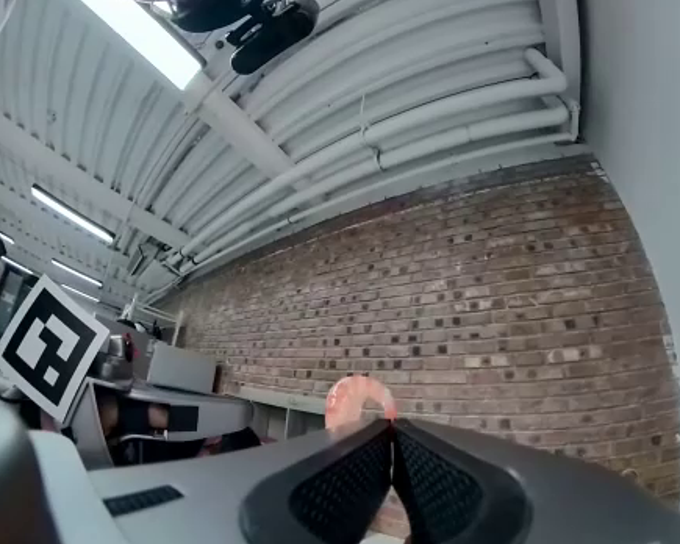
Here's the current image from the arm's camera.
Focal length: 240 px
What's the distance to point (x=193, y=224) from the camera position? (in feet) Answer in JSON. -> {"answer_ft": 8.2}
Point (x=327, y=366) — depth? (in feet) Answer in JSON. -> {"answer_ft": 3.8}
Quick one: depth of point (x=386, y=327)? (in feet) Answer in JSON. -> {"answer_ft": 3.4}
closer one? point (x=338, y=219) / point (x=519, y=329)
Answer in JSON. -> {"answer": "point (x=519, y=329)"}
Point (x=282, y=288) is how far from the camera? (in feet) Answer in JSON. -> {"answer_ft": 5.4}
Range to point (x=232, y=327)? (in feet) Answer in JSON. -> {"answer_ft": 6.1}
